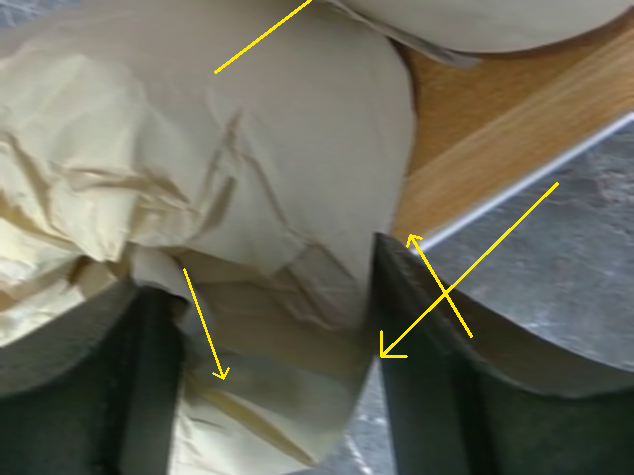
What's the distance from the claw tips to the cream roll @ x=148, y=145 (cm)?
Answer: 5.2 cm
